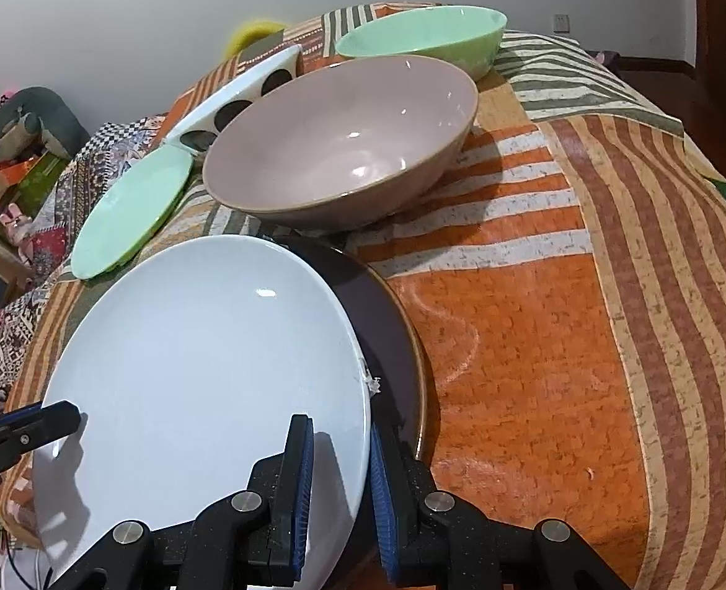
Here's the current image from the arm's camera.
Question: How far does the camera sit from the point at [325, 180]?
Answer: Roughly 24.0 centimeters.

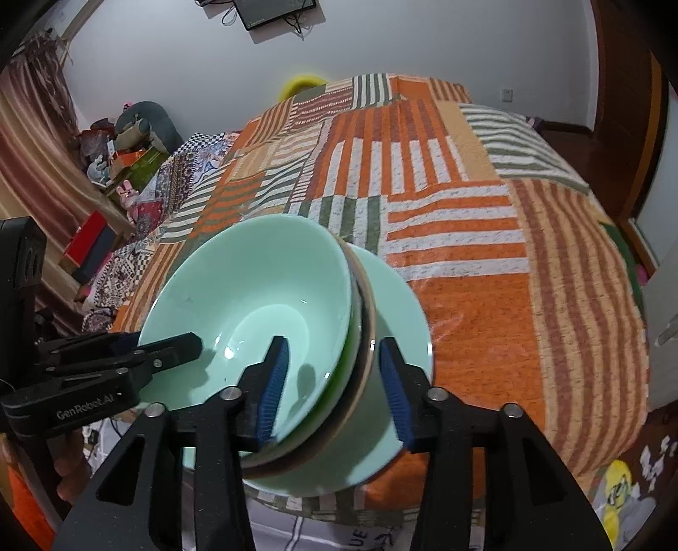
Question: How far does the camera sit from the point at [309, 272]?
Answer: Roughly 14.8 centimeters.

